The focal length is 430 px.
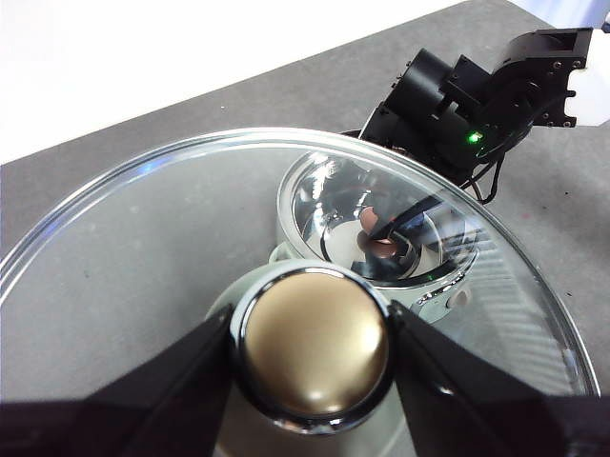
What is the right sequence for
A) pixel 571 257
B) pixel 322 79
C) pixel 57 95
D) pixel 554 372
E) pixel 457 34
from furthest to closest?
pixel 457 34 → pixel 322 79 → pixel 57 95 → pixel 571 257 → pixel 554 372

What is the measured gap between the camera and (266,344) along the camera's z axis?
10.6 centimetres

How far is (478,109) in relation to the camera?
1.139ft

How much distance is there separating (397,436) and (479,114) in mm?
286

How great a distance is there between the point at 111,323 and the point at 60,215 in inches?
15.54

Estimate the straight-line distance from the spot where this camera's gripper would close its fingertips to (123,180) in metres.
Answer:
0.106

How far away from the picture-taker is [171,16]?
681 millimetres

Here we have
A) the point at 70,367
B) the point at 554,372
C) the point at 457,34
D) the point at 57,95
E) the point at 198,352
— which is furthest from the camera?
the point at 457,34

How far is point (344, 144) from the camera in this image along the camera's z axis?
21.8 centimetres

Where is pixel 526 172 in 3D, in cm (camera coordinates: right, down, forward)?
(34.9, -9.2, 70.8)

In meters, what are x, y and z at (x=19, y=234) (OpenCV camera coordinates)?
(-0.423, 0.008, 0.628)

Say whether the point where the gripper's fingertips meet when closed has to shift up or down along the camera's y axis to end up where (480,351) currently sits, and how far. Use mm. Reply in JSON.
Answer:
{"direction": "down", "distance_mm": 70}

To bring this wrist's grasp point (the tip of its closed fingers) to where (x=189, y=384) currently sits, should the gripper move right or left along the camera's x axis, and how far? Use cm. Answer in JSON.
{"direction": "left", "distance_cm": 2.5}

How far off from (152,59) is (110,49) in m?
0.070

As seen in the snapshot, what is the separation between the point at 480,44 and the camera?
920mm

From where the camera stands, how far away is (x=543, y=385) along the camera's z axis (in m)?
0.177

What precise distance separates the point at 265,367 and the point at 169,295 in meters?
0.457

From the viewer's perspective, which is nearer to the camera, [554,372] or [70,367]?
[554,372]

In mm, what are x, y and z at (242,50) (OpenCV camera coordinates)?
(-128, -330, 803)

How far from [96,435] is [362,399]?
6.2 cm

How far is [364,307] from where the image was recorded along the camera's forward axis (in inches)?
4.42

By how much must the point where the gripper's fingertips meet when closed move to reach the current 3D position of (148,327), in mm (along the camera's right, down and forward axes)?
(-201, 95, 399)

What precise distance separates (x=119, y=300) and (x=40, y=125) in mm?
358

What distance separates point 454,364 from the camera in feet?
0.296

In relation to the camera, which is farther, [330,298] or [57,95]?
[57,95]

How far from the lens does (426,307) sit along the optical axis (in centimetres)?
38.1

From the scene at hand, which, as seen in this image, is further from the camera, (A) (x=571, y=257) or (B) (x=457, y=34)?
(B) (x=457, y=34)
